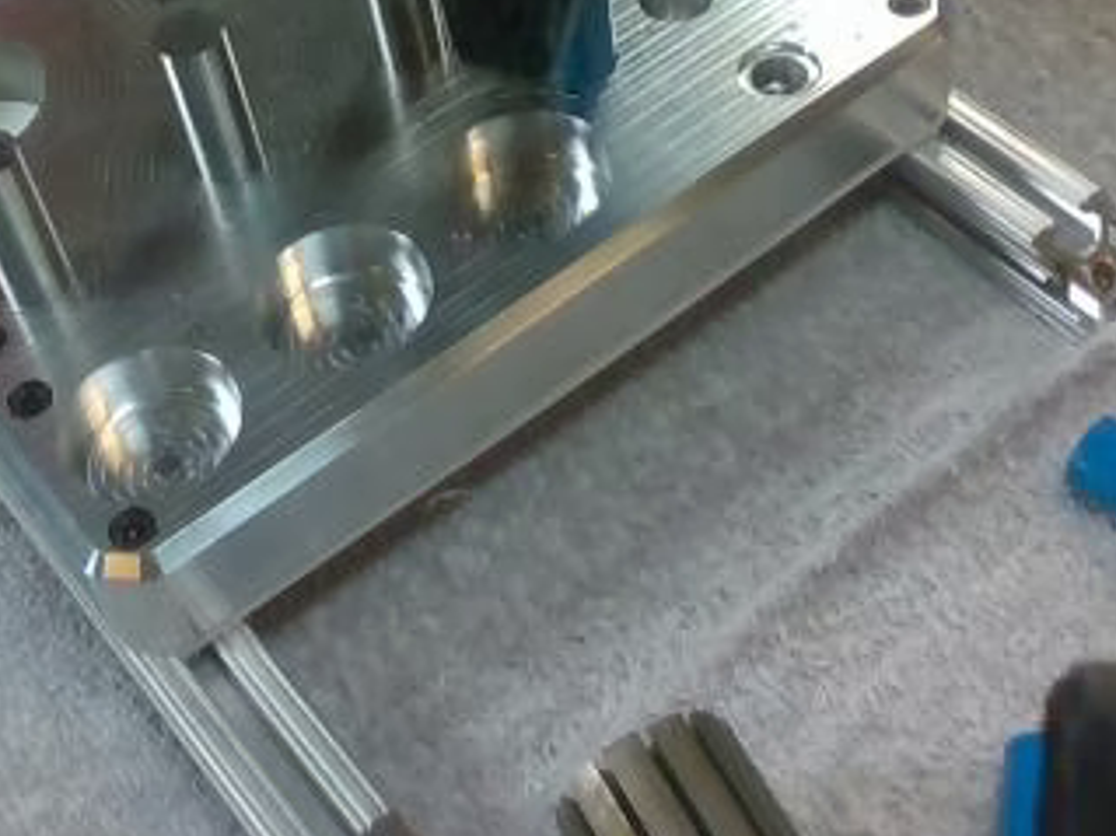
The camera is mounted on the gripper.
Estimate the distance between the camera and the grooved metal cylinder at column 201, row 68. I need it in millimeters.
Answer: 464
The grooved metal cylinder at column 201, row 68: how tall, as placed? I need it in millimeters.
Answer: 94
